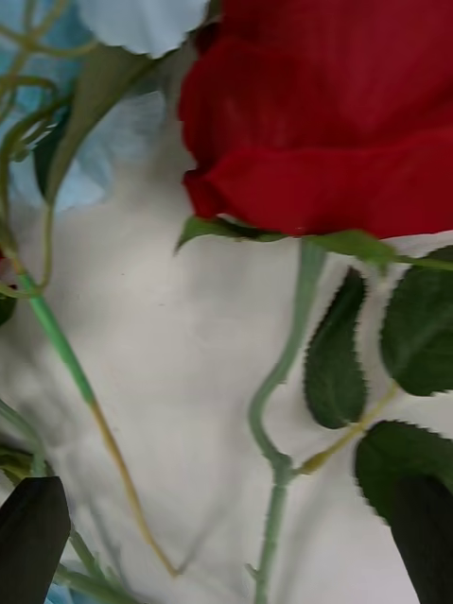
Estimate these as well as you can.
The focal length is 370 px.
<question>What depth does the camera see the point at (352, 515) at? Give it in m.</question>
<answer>0.155 meters</answer>
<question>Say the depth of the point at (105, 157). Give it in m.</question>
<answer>0.148 meters</answer>
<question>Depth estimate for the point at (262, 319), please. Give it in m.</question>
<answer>0.145 meters</answer>
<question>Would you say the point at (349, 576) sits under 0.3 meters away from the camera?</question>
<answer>Yes</answer>
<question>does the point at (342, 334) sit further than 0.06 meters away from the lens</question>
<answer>Yes</answer>
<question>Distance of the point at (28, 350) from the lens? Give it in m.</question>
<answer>0.185 meters</answer>
